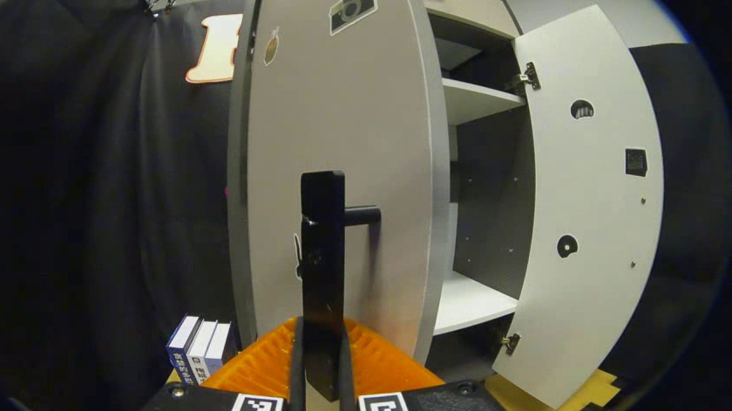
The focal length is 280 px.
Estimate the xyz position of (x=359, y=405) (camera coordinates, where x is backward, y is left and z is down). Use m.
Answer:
(-0.065, -0.002, 0.069)

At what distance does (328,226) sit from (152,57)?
3.183ft

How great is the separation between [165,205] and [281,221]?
2.151 feet

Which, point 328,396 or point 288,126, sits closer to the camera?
point 328,396

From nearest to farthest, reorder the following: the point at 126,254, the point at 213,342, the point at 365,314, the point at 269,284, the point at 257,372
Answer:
1. the point at 257,372
2. the point at 365,314
3. the point at 269,284
4. the point at 213,342
5. the point at 126,254

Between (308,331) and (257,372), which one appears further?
(308,331)

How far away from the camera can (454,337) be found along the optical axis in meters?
0.681

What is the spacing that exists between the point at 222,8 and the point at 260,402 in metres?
1.092

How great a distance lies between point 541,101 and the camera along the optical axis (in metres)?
0.385

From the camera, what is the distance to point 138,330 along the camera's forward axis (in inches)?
19.47

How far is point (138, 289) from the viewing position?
0.546 m

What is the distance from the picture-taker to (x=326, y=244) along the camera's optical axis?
0.109 meters

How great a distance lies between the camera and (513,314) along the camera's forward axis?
477 mm

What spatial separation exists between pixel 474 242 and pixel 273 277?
21.45 inches

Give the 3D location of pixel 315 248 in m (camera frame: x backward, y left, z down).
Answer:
(-0.113, 0.021, 0.020)

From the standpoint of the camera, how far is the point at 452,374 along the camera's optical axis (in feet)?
1.652

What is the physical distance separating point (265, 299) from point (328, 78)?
0.247m

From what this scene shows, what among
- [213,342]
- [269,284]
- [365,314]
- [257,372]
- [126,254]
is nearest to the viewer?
[257,372]

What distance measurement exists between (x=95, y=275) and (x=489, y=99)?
936mm

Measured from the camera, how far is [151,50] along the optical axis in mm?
565

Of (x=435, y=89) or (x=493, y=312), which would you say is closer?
(x=435, y=89)

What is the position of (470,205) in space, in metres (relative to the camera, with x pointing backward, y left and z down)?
(-0.669, -0.264, 0.000)

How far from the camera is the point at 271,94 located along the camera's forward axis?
0.232 metres
